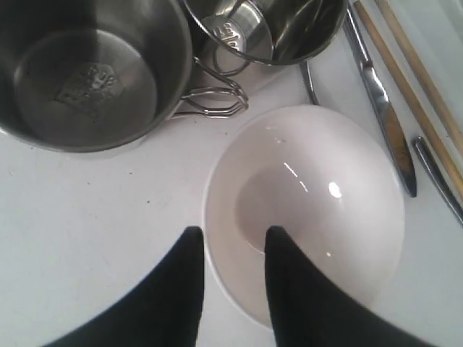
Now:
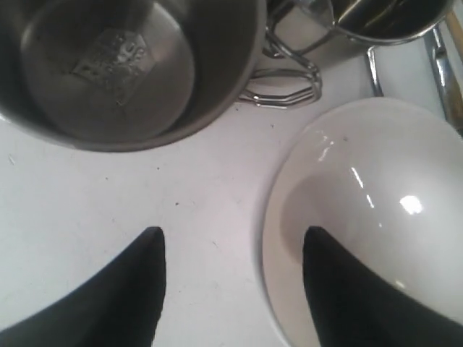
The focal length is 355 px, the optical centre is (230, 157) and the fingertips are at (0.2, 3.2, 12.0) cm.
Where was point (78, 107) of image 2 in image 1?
[62, 126]
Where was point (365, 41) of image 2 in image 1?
[273, 64]
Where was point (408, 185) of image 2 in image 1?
[332, 174]
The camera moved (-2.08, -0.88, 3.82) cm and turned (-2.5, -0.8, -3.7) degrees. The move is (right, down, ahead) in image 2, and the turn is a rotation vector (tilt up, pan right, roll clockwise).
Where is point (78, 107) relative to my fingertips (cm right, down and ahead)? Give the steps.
Match in image 1: (62, 126)
Lens distortion: small
Corrected for the turn = (62, 126) rotated by (2.5, 0.8, 3.7) degrees = (70, 100)
Parallax in x = 70 - 78 = -8 px, too small to triangulate
Estimated depth ~ 16.0 cm
Right of the camera = (x - centre x) * depth / focal length = (78 - 230) * 16.0 / 355 = -6.9 cm
Down from the camera = (y - centre y) * depth / focal length = (107 - 157) * 16.0 / 355 = -2.3 cm
Offset = (right, down, depth) - fingertips = (-6.9, -2.3, 16.0) - (0.2, 3.2, 12.0) = (-7.1, -5.5, 4.0) cm
Between the fingers? no
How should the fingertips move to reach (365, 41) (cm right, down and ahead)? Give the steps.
Match in image 1: (273, 64)
Lens distortion: small
Corrected for the turn = (273, 64) rotated by (2.5, 0.8, 3.7) degrees = (285, 50)
Parallax in x = 285 - 365 = -80 px
Pixels from centre = 285 - 230 = 55 px
Depth = (focal length * move right - pixels from centre * move ahead) / parallax = (355 * (-2.08) - 55 * 3.82) / (-80) = (-738.4 - 210.1) / (-80) = -948.5 / (-80) = 11.9 cm
Right of the camera = (x - centre x) * depth / focal length = (365 - 230) * 11.9 / 355 = 4.5 cm
Down from the camera = (y - centre y) * depth / focal length = (41 - 157) * 11.9 / 355 = -3.9 cm
Offset = (right, down, depth) - fingertips = (4.5, -3.9, 11.9) - (0.2, 3.2, 12.0) = (4.3, -7.1, -0.1) cm
Between the fingers? no
